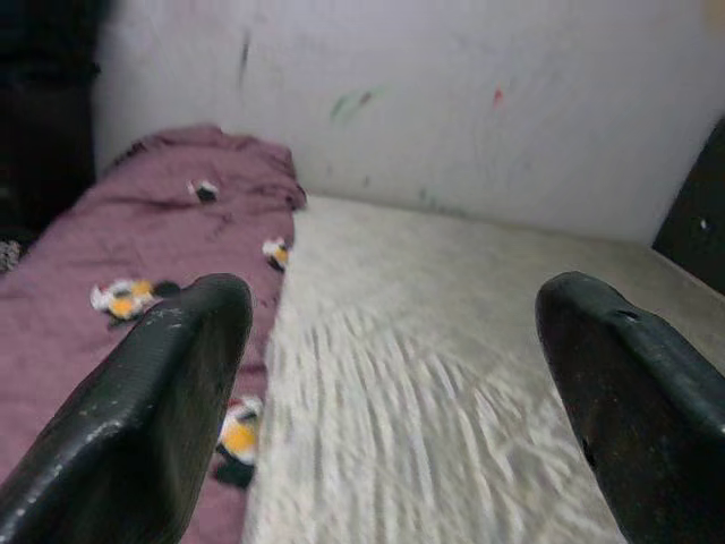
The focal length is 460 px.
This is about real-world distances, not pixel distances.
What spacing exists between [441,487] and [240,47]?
1.171 meters

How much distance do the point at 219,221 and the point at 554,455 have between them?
0.795m

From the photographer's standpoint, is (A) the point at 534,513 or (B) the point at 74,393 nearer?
(B) the point at 74,393

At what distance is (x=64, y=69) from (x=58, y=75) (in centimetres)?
1.8

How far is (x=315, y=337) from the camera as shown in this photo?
77.8 cm

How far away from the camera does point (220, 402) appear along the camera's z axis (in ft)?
0.288

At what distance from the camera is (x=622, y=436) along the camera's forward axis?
71 millimetres

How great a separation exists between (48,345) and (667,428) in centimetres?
74.8

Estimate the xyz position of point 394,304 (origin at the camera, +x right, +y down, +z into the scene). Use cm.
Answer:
(5.7, 6.3, 92.1)

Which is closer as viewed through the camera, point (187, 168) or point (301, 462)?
point (301, 462)

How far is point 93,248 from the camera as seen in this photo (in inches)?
33.35

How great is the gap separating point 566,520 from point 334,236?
31.03 inches

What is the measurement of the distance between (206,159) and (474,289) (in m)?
0.751

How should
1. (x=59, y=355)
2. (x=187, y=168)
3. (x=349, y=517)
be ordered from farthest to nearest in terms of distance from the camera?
(x=187, y=168) → (x=59, y=355) → (x=349, y=517)

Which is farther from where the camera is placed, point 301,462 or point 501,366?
point 501,366

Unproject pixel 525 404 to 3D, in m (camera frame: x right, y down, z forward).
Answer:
(0.253, 0.209, 0.731)

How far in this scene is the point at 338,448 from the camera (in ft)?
1.921

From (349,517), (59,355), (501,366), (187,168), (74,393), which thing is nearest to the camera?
(74,393)

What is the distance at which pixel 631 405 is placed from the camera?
0.224 ft

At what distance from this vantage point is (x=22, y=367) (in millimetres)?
585

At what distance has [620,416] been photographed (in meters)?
0.072

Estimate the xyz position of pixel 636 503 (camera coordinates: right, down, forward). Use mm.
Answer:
(41, 35, 69)

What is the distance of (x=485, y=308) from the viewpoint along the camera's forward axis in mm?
980
